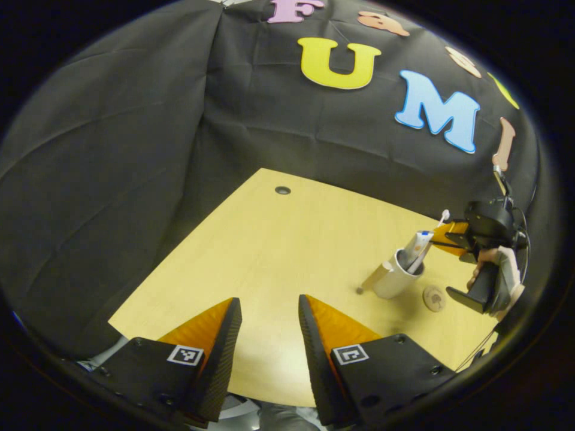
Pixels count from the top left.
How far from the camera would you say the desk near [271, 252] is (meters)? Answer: Roughly 0.473 meters from the viewpoint.
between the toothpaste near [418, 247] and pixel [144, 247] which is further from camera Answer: That's pixel [144, 247].
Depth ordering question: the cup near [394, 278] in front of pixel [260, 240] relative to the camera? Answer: Yes
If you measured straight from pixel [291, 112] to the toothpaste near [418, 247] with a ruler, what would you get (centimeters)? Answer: They're about 77.4 centimeters apart.
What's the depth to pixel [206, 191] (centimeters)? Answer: The camera is 113.4 centimeters from pixel [206, 191].
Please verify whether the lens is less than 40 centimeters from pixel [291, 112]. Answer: No
